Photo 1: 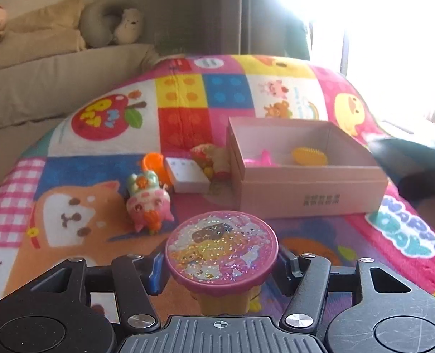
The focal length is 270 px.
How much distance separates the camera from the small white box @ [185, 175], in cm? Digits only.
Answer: 35.5
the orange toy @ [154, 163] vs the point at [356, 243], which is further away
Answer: orange toy @ [154, 163]
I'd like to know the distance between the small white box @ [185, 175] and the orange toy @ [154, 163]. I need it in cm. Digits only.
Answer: 4.7
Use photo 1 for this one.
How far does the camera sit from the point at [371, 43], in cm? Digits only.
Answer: 199.8
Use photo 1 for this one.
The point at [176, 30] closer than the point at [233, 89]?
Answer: No
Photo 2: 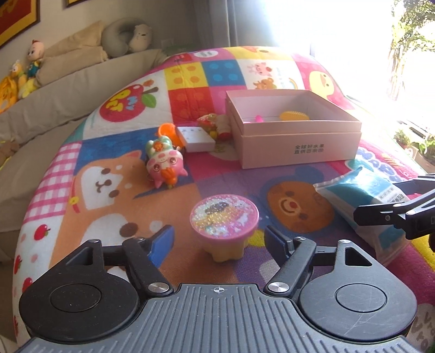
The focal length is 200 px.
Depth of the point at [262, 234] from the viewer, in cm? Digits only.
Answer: 19.3
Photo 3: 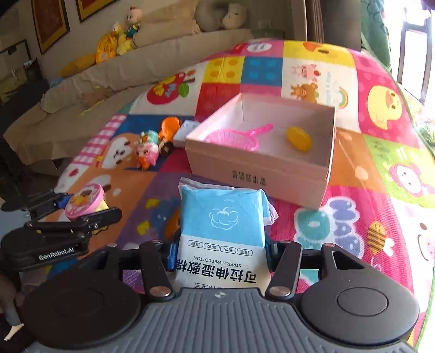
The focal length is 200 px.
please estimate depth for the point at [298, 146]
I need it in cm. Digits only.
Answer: 32.8
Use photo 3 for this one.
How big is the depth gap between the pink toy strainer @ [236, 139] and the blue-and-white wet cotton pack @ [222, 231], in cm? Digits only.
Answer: 23.5
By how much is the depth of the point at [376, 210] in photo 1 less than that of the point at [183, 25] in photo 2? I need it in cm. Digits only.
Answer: 68.2
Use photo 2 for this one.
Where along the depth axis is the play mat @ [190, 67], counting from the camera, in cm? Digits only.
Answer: 46.0
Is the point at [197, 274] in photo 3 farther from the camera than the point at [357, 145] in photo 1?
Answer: No
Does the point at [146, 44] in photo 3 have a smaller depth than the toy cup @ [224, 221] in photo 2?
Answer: No
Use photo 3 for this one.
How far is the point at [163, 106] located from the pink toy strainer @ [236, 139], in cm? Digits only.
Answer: 25.1
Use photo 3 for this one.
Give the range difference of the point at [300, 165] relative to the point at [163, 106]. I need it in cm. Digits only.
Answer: -26.8
